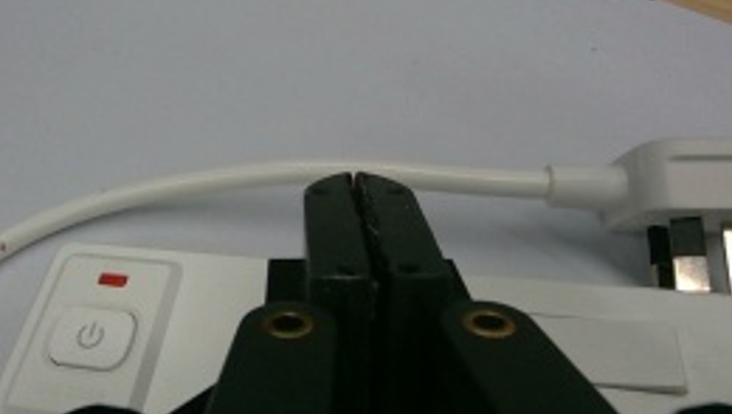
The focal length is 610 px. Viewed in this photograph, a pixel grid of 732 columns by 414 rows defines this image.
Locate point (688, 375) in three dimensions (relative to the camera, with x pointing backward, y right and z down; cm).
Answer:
(-12.3, 6.0, 3.2)

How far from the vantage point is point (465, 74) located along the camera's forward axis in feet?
0.685

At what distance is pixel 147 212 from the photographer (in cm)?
17.4

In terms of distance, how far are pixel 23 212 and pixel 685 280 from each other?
179mm

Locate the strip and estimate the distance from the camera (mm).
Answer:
[609,342], 126 mm

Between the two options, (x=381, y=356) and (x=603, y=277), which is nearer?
(x=381, y=356)

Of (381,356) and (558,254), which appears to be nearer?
(381,356)

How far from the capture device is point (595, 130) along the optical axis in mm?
193

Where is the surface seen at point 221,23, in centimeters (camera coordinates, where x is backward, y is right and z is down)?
(-22.9, -5.6, -7.1)

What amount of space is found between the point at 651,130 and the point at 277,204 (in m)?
0.114

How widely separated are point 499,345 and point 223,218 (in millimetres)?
118

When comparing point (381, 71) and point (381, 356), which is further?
point (381, 71)

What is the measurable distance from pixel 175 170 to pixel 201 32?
2.70 inches

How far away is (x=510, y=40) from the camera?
0.219 m

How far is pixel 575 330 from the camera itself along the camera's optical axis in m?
0.127

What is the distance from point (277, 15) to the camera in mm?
231

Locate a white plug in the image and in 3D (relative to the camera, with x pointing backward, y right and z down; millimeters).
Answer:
(708, 187), at (-140, 73, -4)

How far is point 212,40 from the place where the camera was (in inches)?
8.78

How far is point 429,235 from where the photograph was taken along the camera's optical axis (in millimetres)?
88
